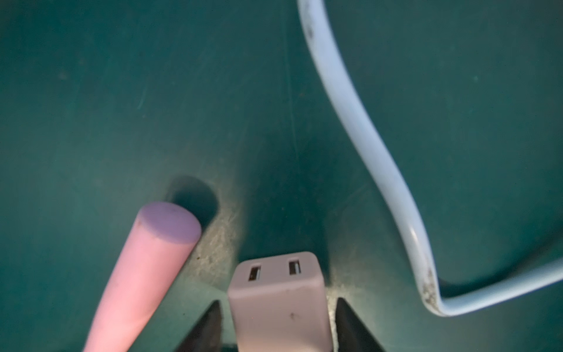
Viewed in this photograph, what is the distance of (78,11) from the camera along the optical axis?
0.259ft

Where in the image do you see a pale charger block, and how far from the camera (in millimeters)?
(279, 307), 79 millimeters

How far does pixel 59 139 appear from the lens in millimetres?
90

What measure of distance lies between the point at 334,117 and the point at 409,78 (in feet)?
0.108

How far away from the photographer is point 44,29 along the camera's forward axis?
8.1 cm

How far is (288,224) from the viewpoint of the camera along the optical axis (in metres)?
0.096

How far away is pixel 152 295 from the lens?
0.274 ft

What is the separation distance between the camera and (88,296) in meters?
0.107

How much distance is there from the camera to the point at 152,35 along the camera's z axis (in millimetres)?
80

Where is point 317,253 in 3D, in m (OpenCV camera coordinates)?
(0.020, 0.029, 0.099)

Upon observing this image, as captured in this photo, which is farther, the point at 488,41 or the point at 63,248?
the point at 63,248

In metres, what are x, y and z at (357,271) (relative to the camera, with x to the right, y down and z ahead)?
(0.041, 0.038, 0.100)

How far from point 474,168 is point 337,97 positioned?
69 millimetres

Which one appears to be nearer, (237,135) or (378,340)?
(237,135)

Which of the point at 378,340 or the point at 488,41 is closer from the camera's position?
the point at 488,41

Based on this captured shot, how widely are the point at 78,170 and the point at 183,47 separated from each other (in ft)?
0.239

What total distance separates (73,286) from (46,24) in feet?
0.380

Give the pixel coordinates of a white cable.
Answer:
[366,137]

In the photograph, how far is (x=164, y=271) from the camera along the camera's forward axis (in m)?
0.080
